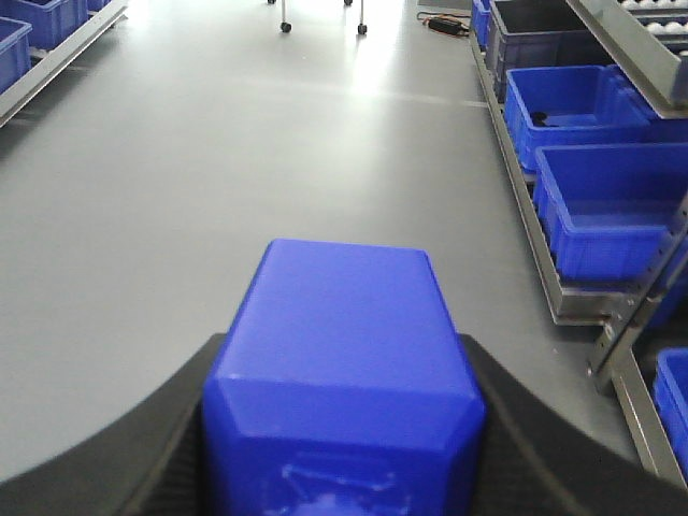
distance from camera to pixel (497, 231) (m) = 1.73
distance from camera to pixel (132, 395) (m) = 1.22
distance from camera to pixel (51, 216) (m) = 1.68
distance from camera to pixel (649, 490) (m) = 0.07
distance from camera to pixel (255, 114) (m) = 2.25
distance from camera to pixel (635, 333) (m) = 1.14
